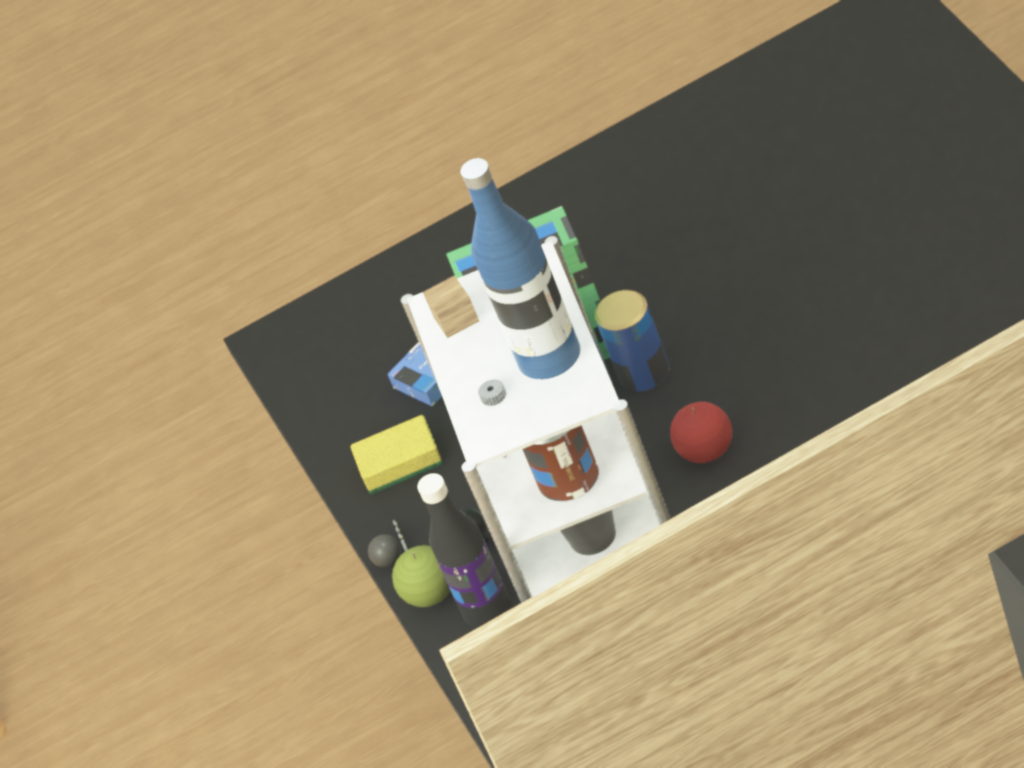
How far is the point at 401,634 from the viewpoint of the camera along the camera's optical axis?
193.81 inches

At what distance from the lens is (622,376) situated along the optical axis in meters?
4.209

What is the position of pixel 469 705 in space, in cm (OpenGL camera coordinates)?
(-4.5, -33.7, -356.7)

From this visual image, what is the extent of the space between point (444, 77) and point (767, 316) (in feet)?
5.298

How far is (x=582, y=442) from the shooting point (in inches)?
152.75

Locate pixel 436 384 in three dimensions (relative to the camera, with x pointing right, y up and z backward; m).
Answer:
(-0.096, -0.001, -4.299)

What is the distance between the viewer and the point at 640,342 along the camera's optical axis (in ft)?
13.646

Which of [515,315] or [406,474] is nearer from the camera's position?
[515,315]

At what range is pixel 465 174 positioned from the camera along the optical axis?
3.669 meters

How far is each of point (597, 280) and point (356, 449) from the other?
1.298 ft

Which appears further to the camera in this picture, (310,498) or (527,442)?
(310,498)

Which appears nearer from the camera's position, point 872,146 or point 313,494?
point 872,146

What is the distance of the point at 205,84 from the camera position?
5.912m

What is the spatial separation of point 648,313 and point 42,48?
2.263m

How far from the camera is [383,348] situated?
4405 millimetres

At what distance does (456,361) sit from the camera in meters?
3.916

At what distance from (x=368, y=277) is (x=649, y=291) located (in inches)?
15.84
